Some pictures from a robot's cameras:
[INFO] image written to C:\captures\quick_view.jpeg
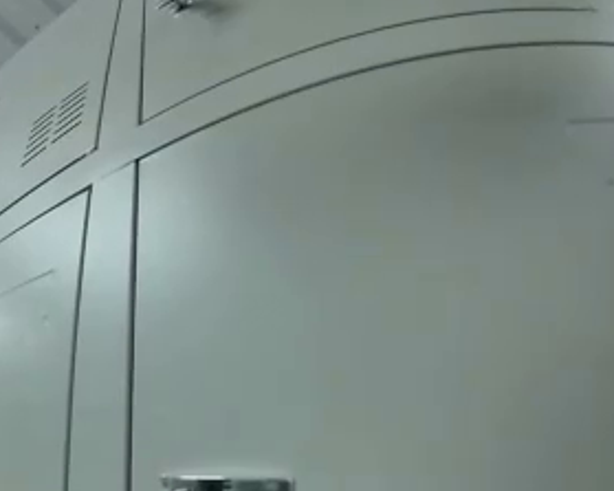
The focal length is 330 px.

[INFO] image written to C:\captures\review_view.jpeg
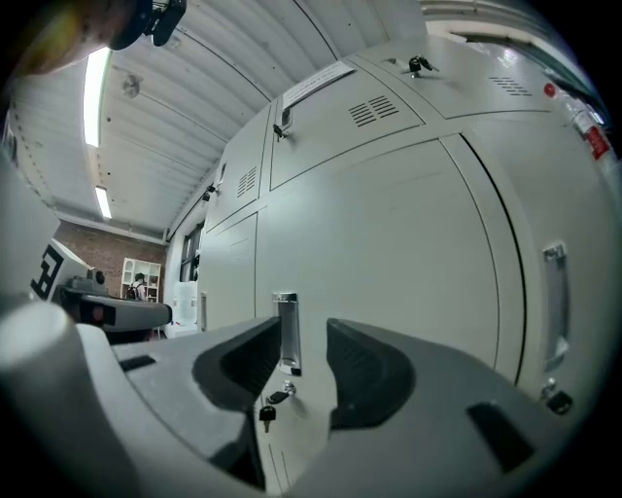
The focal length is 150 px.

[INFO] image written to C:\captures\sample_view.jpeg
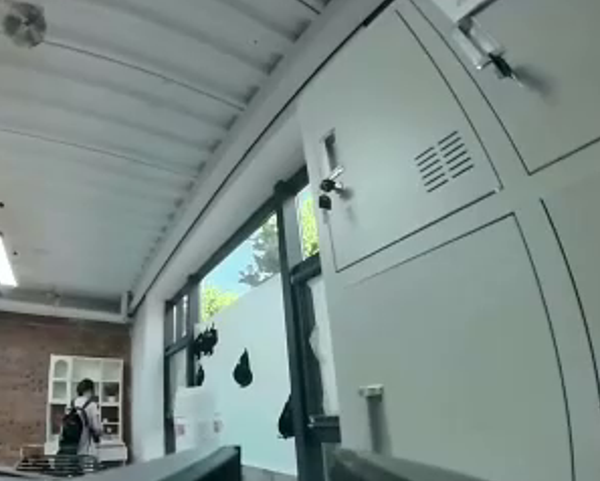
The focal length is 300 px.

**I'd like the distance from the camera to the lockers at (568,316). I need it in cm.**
22.1 cm.

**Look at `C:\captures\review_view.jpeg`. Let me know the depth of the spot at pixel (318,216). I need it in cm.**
18.3 cm.

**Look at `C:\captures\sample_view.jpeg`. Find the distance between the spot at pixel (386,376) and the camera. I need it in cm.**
35.1 cm.

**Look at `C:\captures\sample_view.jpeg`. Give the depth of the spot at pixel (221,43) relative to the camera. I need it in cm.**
149.8 cm.

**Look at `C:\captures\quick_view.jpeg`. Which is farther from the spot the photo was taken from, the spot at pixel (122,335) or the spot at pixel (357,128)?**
The spot at pixel (357,128).

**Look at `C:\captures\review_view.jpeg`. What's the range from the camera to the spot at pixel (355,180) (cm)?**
16.2 cm.

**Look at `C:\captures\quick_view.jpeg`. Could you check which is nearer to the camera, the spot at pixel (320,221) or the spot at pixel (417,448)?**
The spot at pixel (417,448).

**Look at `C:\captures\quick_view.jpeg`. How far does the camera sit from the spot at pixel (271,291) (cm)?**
10.7 cm.

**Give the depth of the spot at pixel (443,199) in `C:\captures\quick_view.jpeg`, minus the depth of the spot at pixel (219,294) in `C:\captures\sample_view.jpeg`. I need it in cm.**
-246.6 cm.

